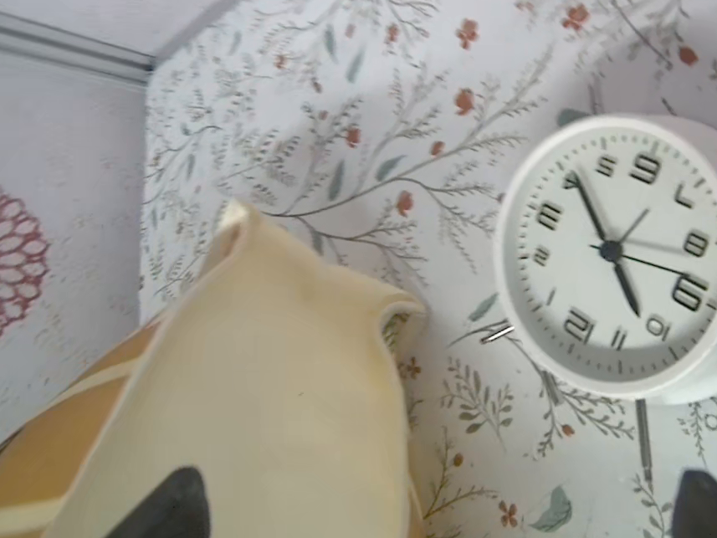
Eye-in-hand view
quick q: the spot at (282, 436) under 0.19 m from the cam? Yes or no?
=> no
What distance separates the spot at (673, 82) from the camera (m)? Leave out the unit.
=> 0.231
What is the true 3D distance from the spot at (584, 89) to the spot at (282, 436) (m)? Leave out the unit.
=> 0.211
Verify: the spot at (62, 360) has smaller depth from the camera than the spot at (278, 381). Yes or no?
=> no
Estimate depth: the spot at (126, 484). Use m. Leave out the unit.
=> 0.232
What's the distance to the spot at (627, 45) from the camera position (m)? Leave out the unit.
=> 0.247
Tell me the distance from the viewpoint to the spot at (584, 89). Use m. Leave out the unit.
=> 0.265
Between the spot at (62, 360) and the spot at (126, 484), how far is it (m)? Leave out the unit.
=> 0.542
